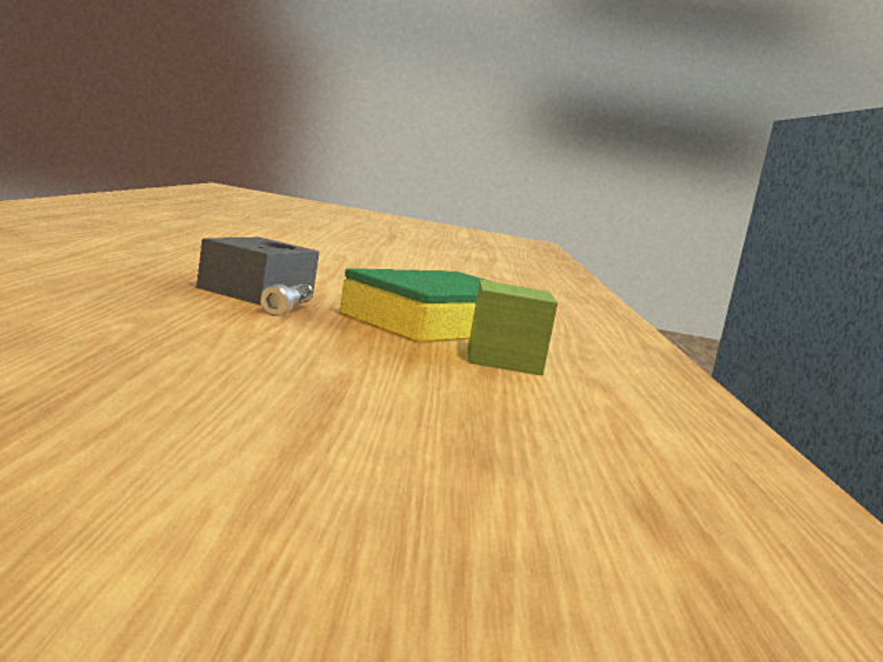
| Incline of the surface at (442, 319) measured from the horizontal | 90 degrees |
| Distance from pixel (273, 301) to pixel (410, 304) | 8.4 cm |
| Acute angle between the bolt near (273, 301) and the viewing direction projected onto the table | 13 degrees |
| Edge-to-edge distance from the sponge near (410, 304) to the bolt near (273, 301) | 1.9 cm |
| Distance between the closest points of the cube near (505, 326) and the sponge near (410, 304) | 1.3 cm |
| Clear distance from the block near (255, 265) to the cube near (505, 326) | 12.9 cm |
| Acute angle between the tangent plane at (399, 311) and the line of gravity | 0 degrees |
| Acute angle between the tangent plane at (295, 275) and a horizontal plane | 90 degrees |
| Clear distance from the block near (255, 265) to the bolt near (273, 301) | 0.9 cm |
